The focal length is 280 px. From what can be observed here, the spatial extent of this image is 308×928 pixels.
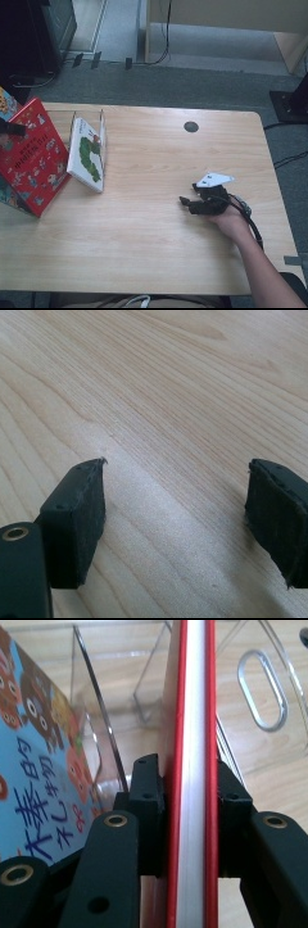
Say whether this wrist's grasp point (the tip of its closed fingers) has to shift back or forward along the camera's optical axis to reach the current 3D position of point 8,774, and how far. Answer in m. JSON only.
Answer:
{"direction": "forward", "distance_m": 0.019}

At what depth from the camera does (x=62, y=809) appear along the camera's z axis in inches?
7.34

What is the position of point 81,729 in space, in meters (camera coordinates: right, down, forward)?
(-0.082, -0.050, 0.312)

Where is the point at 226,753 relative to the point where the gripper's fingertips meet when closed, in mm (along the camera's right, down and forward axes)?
(50, -23, 112)

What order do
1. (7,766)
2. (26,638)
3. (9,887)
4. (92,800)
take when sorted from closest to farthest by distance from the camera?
(9,887) < (7,766) < (26,638) < (92,800)

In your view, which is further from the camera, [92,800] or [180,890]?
[92,800]

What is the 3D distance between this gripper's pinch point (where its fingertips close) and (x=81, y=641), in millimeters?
153

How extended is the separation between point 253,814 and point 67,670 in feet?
1.00

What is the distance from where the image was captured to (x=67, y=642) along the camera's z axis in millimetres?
222

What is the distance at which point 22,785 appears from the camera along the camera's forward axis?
143mm

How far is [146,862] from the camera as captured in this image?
0.276 feet

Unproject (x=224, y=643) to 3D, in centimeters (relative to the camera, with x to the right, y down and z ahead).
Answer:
(7.3, -13.6, 29.1)

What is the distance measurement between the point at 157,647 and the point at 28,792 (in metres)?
0.19

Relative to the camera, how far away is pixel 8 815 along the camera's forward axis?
4.84 inches

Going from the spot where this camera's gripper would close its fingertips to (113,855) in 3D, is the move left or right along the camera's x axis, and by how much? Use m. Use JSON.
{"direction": "left", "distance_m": 0.017}

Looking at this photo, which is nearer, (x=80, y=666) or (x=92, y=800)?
(x=80, y=666)

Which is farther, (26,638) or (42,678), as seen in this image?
(42,678)

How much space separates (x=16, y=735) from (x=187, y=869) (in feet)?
0.42

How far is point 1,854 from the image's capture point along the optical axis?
110 mm

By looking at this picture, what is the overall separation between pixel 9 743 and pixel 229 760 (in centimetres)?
15.8

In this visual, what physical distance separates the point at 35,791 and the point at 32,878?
0.357ft

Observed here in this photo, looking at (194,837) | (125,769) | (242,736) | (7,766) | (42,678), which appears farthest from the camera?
(242,736)

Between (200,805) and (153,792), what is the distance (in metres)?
0.01

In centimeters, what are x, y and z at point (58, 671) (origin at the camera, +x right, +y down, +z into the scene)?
(-10.9, -11.6, 31.4)

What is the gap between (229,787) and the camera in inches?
3.43

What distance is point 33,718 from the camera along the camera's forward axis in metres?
0.19

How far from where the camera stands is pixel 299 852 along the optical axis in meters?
0.06
